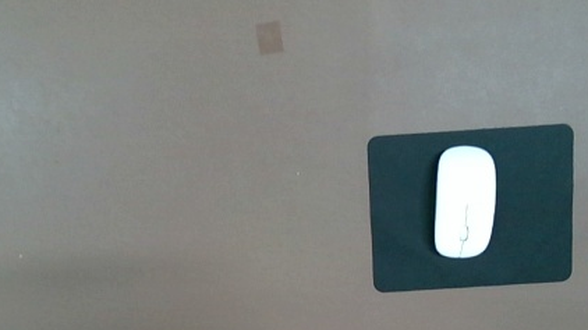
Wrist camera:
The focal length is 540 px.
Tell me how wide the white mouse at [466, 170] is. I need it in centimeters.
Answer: 5.9 centimeters, roughly.
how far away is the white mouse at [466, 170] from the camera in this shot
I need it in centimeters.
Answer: That's 53.4 centimeters.
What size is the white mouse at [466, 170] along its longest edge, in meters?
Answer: About 0.112 meters, I think.
